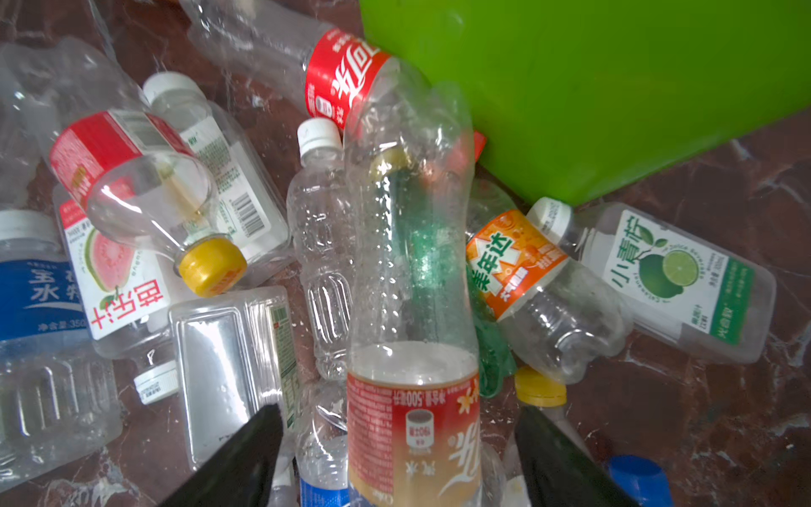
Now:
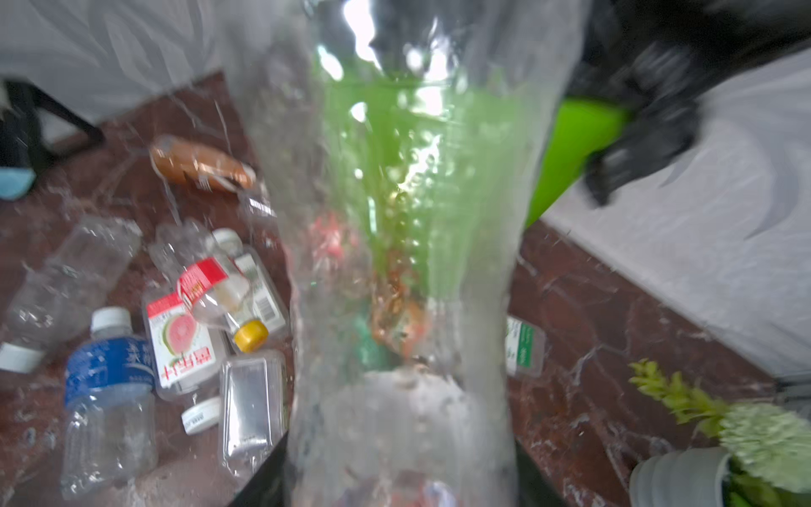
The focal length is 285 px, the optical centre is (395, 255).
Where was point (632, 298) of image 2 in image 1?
out of view
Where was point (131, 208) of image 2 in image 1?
[45, 44]
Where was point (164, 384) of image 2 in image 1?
[96, 335]
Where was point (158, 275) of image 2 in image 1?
hidden
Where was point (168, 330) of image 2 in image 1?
[92, 250]
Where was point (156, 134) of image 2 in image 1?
out of view
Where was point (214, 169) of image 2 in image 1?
out of view
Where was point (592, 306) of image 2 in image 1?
out of view
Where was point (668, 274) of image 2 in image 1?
out of view
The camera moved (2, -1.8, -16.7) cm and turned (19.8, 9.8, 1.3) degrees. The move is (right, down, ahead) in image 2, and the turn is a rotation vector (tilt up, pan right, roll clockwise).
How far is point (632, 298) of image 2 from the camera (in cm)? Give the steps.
Match in image 1: out of view, so can't triangulate
Estimated depth ≈ 47.9 cm
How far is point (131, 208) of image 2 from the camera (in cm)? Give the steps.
Match in image 1: (45, 44)
Lens distortion: small, but non-square pixels can throw off triangulation
Estimated depth ≈ 40.7 cm
